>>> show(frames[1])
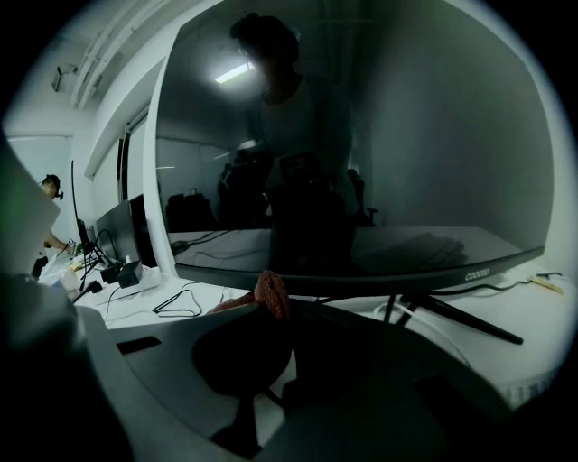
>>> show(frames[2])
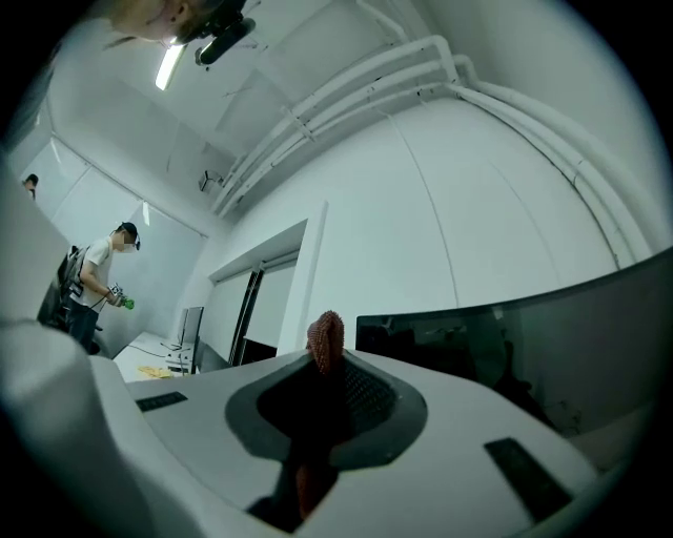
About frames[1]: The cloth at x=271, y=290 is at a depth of 89 mm.
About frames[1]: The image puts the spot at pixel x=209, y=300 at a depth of 245 mm.
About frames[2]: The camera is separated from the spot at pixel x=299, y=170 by 1506 mm.
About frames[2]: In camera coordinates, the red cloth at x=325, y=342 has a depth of 89 mm.
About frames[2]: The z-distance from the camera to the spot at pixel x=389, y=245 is 484 mm.
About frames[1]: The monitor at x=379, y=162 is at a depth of 62 mm.
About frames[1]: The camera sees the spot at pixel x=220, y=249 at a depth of 106 mm.
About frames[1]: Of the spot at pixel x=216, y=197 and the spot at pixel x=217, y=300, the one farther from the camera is the spot at pixel x=217, y=300.
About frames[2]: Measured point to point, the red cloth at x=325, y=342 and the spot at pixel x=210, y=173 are 3113 mm apart.
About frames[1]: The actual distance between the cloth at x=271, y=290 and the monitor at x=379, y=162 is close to 103 mm.
